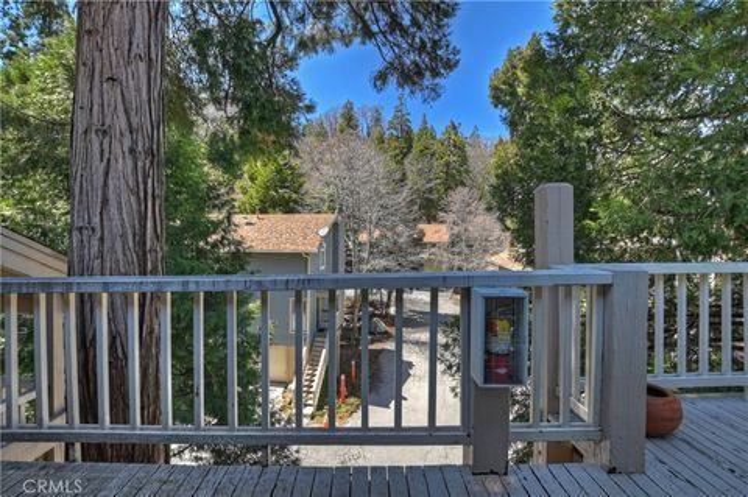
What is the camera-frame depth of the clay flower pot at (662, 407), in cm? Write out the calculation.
Edges: (657, 385), (657, 438)
Actual size parallel to the image plane ≈ 29.4 cm
Size in the image = 438 − 385 = 53 px
Focal length ≈ 490 px
Distance = focal length × actual size / size in the image = 490 × 29.4 / 53 = 271.8 cm
